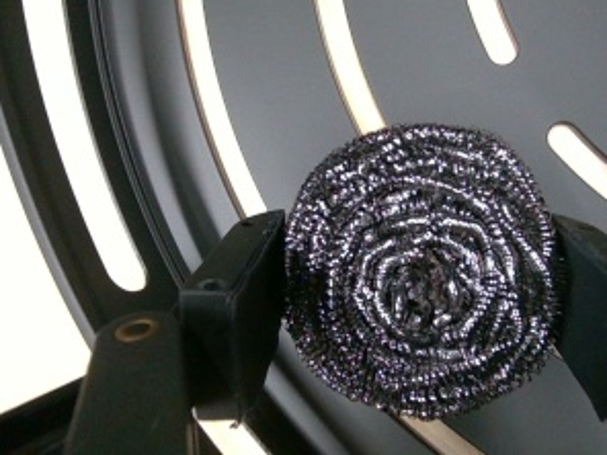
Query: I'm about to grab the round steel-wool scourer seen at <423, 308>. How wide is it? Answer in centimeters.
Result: Maybe 4.3 cm.
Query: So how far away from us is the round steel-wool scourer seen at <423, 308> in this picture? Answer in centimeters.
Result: The camera is 6.8 cm from the round steel-wool scourer seen at <423, 308>.
